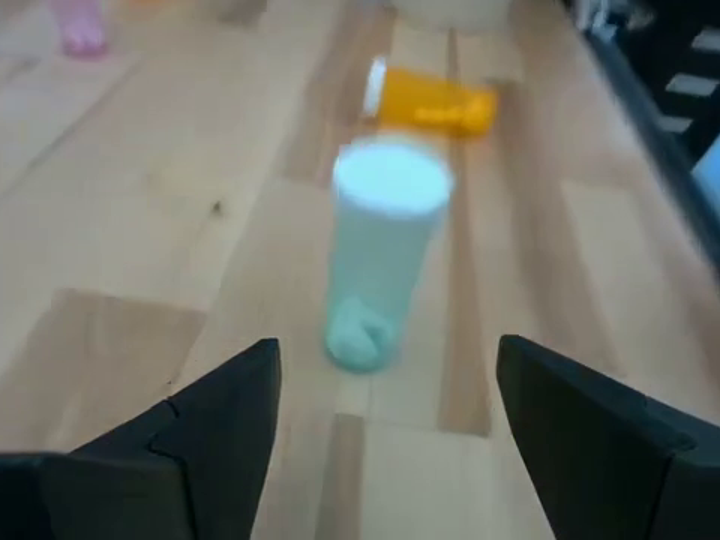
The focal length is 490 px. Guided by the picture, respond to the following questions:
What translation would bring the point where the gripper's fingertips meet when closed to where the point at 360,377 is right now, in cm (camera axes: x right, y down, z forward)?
(-0.6, 1.1, 3.3)

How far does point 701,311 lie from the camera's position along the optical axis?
0.182 meters

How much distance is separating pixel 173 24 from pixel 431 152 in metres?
0.188

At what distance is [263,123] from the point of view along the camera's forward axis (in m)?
0.230

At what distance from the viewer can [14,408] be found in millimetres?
121

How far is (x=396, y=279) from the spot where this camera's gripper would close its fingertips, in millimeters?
20

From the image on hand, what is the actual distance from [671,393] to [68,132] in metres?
0.249

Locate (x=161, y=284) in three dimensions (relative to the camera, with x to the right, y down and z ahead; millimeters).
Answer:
(-65, 5, 156)

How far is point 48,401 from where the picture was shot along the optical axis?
0.124 m

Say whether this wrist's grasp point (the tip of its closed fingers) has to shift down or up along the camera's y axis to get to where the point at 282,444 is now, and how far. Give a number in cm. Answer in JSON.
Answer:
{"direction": "down", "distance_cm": 2.5}

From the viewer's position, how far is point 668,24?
1.553 feet

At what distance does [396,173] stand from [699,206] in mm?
192

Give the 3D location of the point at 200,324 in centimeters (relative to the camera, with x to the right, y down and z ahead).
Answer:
(-4.9, 1.7, 14.7)

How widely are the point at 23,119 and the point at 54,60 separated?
2.30 inches

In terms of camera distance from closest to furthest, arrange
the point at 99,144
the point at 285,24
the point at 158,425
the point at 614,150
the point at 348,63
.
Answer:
the point at 158,425, the point at 99,144, the point at 614,150, the point at 348,63, the point at 285,24

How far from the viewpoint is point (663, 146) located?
268mm

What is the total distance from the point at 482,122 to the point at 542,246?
0.077m

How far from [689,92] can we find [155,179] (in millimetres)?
543

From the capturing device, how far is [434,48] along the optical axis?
321 millimetres

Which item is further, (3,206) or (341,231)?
(3,206)

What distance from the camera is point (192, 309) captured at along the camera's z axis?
5.91 inches

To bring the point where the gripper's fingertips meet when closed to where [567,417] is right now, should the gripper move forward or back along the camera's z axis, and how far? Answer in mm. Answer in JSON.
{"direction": "back", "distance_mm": 31}

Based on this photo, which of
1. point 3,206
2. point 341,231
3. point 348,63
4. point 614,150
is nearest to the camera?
point 341,231

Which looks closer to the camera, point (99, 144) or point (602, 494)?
point (602, 494)

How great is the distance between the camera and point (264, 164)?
20.8 centimetres

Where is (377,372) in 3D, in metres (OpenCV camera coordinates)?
(0.005, 0.030, 0.144)

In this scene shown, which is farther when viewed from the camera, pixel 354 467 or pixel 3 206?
pixel 3 206
